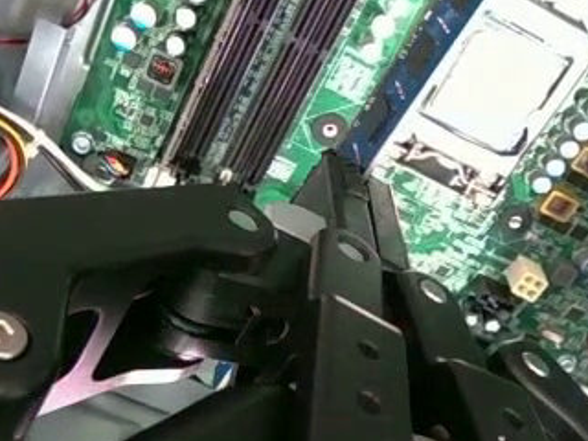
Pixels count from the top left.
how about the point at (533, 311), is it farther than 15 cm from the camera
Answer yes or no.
Yes.
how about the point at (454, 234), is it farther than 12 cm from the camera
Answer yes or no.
Yes.
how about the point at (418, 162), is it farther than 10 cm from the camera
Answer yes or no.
Yes.
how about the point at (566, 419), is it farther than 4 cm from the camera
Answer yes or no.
Yes.
